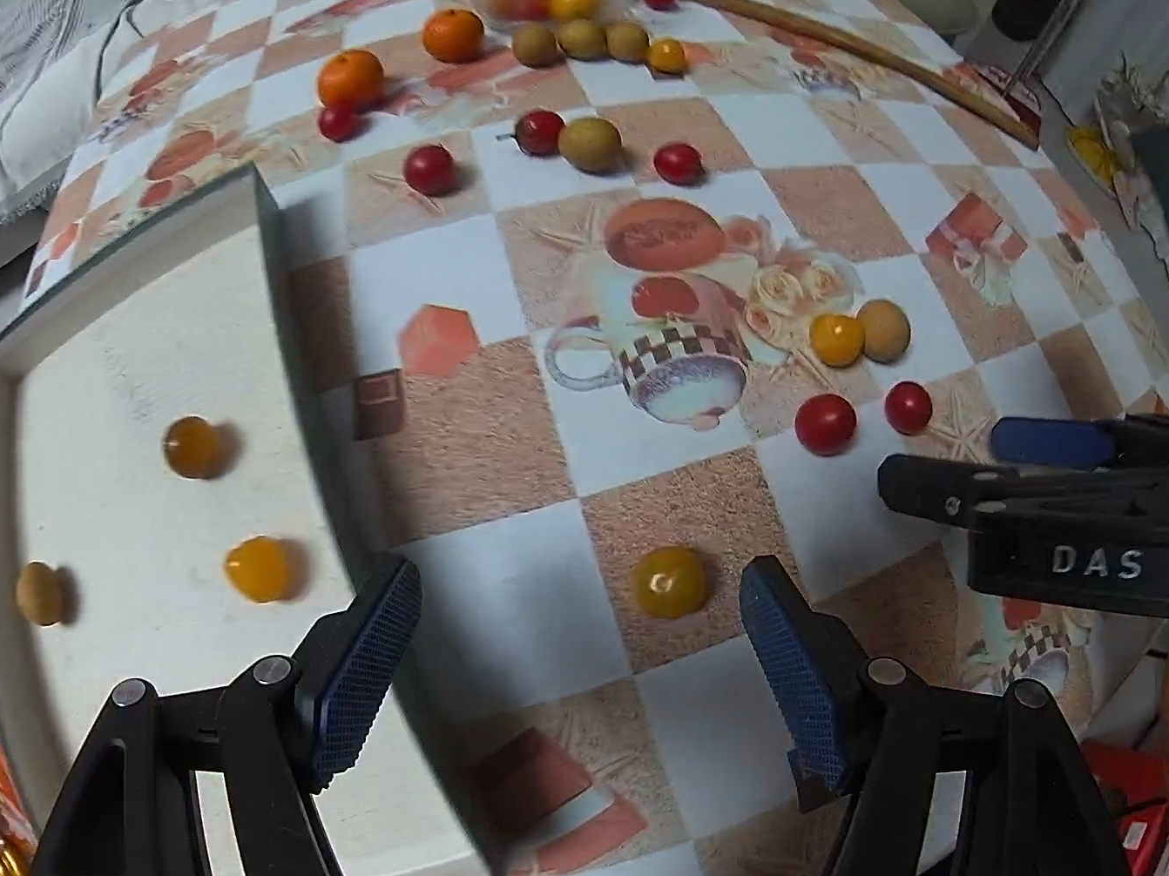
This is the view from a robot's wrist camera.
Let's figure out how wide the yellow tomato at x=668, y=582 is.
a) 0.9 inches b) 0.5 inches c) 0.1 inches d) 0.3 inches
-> a
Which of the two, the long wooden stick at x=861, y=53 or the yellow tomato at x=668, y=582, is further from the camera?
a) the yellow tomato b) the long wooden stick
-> b
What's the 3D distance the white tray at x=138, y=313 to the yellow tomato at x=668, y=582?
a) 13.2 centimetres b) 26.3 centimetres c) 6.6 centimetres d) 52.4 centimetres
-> b
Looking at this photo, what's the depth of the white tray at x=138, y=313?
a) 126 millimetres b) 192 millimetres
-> b
